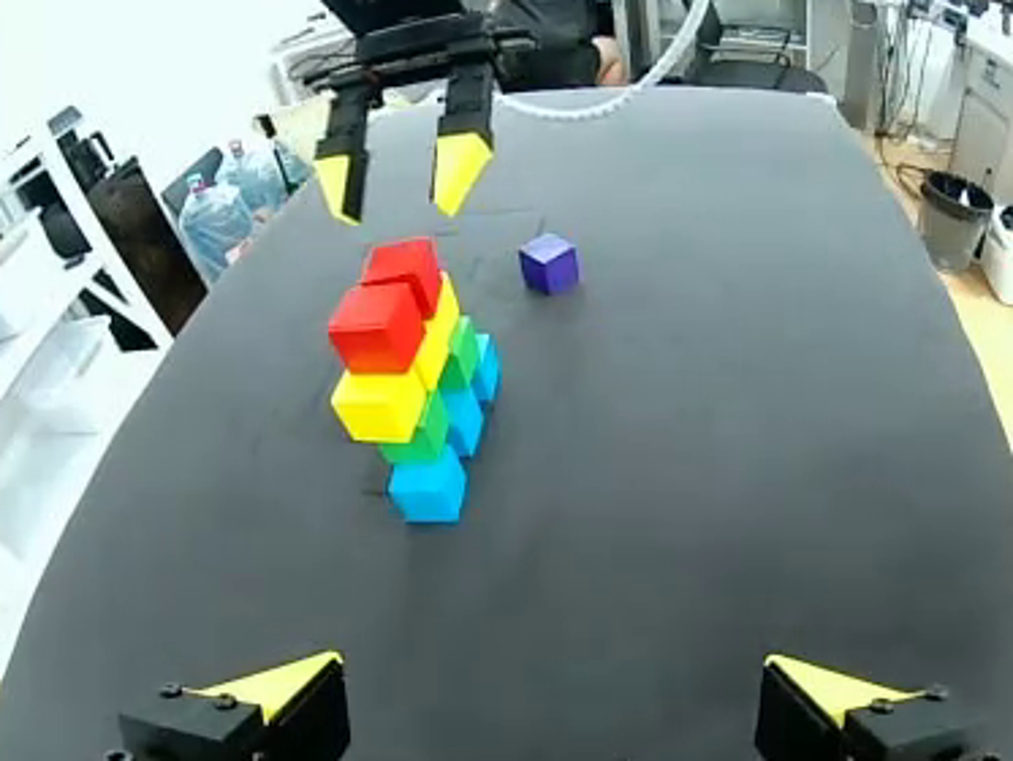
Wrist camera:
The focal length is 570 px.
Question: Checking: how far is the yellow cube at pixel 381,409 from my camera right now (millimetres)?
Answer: Approx. 244 mm

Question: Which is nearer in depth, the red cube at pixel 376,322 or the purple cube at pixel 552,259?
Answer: The red cube

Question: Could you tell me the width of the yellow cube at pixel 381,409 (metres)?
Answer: Approx. 0.041 m

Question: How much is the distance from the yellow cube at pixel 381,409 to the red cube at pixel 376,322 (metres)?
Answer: Approx. 0.039 m

